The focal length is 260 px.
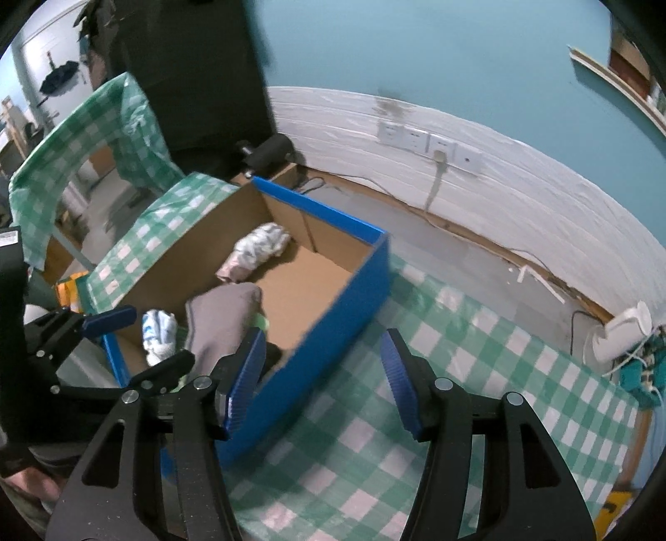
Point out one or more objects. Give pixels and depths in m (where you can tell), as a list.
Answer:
- grey cord [438,183]
- table [478,366]: 0.261 m
- dark cabinet [187,75]: 0.569 m

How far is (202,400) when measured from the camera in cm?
6.7

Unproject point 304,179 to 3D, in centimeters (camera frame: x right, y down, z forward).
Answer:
(-7.6, -39.7, 108.8)

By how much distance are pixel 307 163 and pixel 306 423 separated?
1.038 metres

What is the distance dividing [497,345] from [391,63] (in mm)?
712

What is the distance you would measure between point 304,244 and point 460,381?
287 mm

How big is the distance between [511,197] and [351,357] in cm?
68.9

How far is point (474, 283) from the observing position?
2.379 feet

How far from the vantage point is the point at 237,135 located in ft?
2.891

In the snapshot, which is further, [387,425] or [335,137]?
[335,137]

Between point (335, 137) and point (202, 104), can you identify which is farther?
point (335, 137)

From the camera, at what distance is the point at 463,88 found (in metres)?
0.458

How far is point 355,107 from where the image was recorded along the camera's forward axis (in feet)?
2.345

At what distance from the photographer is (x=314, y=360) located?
0.730 feet

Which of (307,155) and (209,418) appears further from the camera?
(307,155)

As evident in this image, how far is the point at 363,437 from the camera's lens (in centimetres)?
23.7

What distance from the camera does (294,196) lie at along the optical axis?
297 millimetres

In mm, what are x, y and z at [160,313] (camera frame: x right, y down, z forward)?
(-224, 60, 301)
